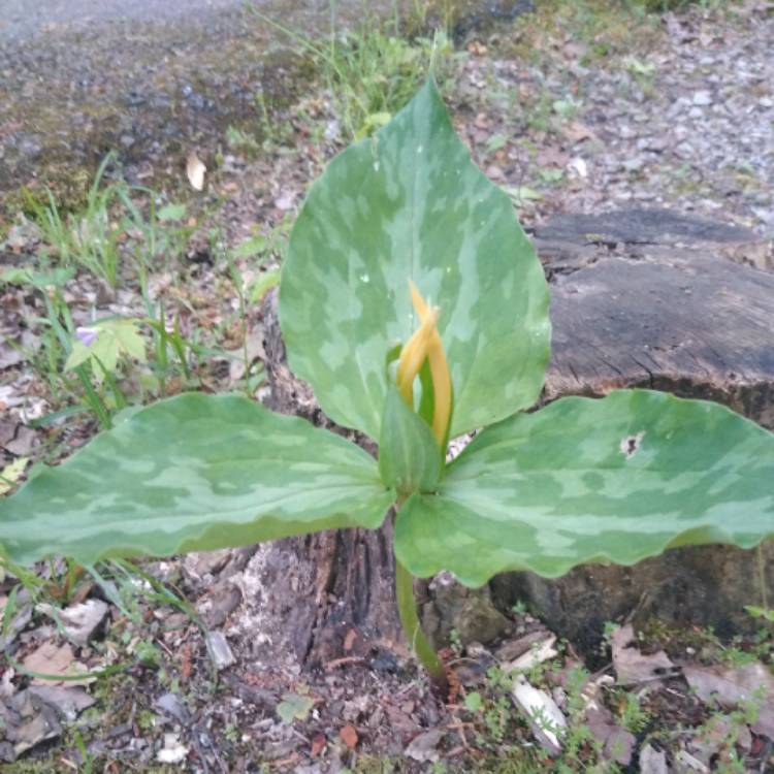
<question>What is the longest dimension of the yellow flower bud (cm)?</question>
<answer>5.1 cm end to end.</answer>
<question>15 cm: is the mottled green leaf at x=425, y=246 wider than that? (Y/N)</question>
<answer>N.</answer>
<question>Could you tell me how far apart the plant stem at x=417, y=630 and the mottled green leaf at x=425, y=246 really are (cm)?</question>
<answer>My estimate is 14.1 cm.</answer>
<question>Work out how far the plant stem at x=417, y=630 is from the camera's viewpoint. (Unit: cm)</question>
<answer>The depth is 45.0 cm.</answer>
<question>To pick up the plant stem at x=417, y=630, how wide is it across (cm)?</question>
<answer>Around 0.6 cm, I'd say.</answer>
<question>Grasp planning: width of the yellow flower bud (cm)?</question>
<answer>roughly 1.5 cm</answer>
